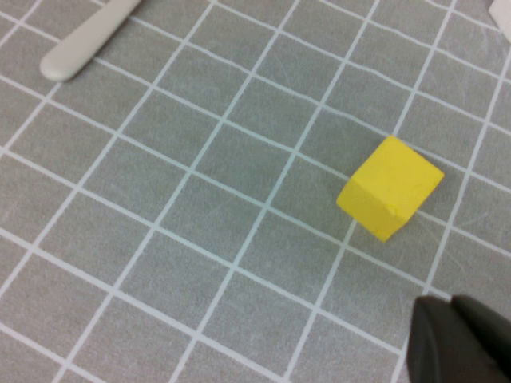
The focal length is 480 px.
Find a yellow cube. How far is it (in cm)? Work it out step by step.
Position in the image: (389, 187)
Endpoints: (359, 223), (417, 153)
Span in pixels = √((417 − 359)² + (223 − 153)²) = 91 px
Physical span ≈ 4.8 cm
Distance = focal length × physical span ÷ span in pixels = 480 × 4.8 ÷ 91 = 25.3 cm
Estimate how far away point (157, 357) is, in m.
0.235
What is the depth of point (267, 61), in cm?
31.2
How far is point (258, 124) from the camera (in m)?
0.292
